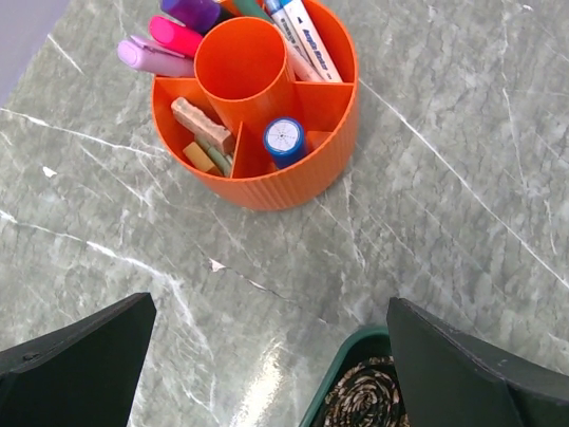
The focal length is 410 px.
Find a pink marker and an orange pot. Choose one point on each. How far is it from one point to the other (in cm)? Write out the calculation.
Pink marker: pixel (140, 53), depth ≈ 26.3 cm
Orange pot: pixel (243, 85), depth ≈ 30.5 cm
Difference in the image plane ≈ 6.2 cm
Depth difference = 30.5 − 26.3 = 4.2 cm
Distance = √(difference in the image plane² + depth difference²) = √(6.2² + 4.2²) = 7.5 cm
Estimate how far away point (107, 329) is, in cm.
11.2
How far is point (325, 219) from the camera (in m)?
0.362
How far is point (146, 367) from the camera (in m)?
0.360
